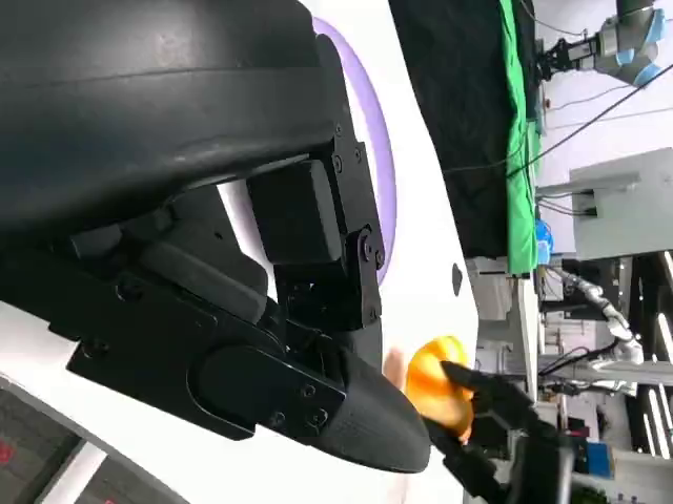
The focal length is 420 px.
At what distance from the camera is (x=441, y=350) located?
36.7 cm

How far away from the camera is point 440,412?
339mm

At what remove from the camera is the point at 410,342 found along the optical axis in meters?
0.444

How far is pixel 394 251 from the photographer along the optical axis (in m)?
0.412

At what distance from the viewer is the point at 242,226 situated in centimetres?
21.9

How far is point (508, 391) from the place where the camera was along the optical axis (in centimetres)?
32.4

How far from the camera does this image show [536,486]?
0.272 meters
